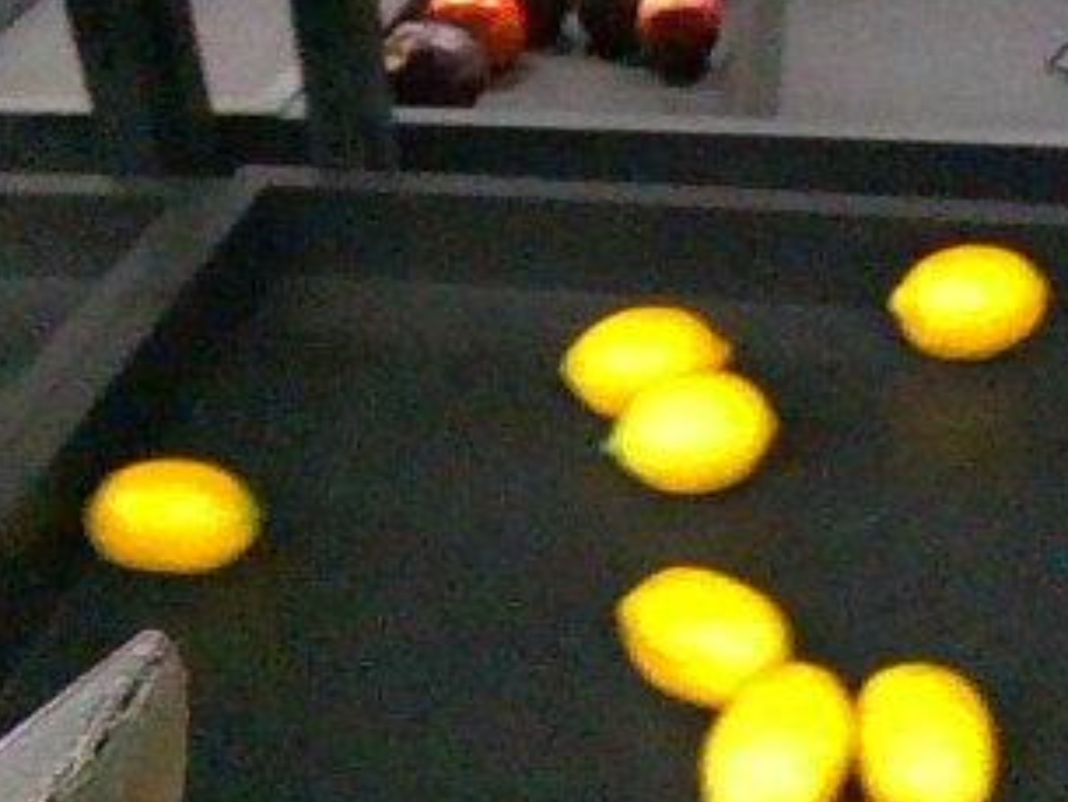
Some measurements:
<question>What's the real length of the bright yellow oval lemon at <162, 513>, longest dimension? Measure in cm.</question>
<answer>It's about 8.6 centimetres long.</answer>
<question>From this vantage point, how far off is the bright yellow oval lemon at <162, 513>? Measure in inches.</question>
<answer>Its depth is about 27.9 inches.</answer>
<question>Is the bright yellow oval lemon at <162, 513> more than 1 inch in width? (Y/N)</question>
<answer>Y</answer>
